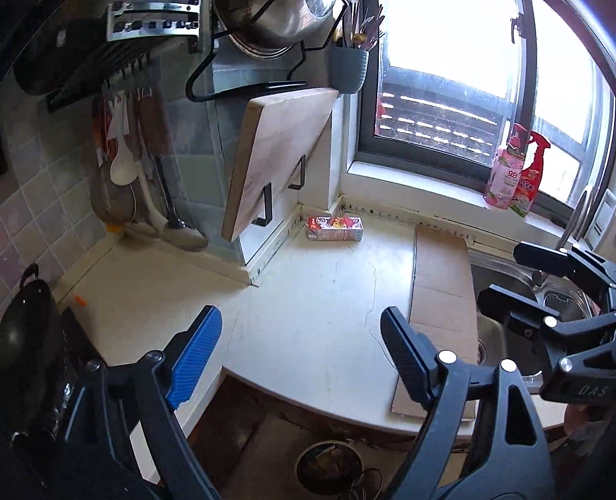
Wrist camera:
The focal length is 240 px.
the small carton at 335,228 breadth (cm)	7
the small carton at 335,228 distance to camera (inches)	25
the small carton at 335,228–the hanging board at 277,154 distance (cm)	32
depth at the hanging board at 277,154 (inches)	14
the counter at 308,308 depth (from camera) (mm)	477
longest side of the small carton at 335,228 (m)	0.15
